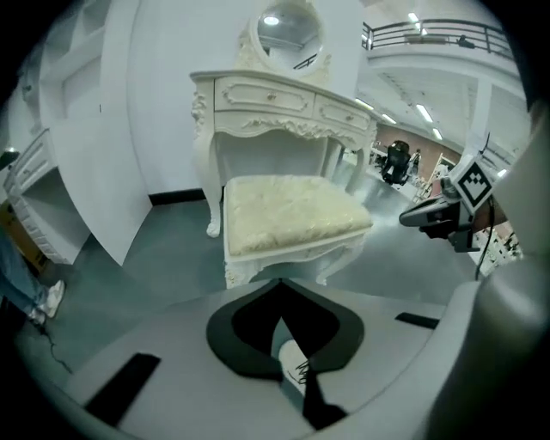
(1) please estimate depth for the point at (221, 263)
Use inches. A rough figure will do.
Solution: The camera is 23 in from the point at (221, 263).
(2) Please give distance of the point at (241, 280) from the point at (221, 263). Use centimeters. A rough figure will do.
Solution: They're about 41 cm apart.
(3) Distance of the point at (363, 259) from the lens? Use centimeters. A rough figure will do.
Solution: Estimated at 70 cm.
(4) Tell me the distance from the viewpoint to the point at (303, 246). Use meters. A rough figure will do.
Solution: Looks like 0.24 m.
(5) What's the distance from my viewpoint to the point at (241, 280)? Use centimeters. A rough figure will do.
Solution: I'd estimate 25 cm.
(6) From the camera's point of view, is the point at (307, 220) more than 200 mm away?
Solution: Yes
